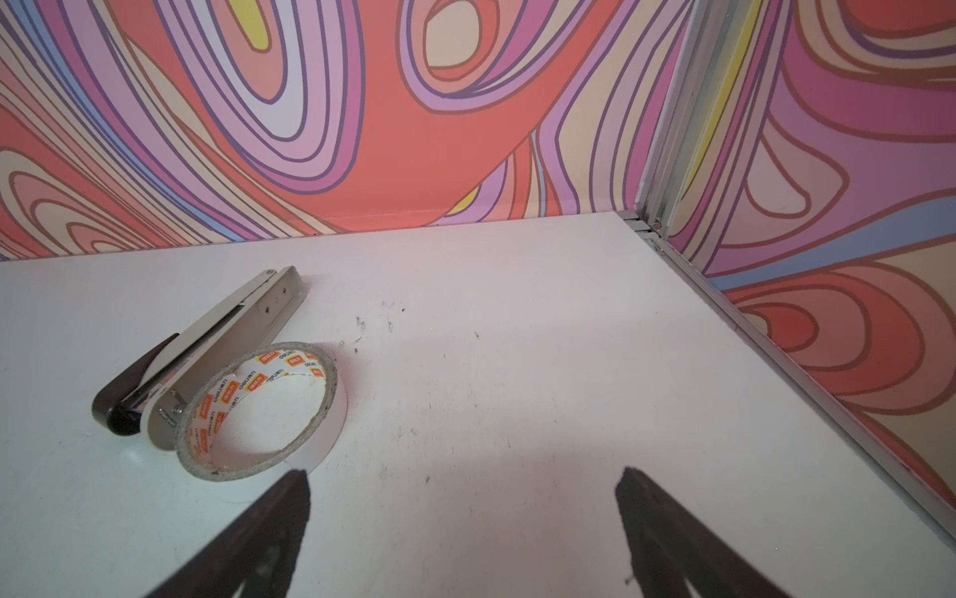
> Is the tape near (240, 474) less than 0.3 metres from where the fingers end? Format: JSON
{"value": true}
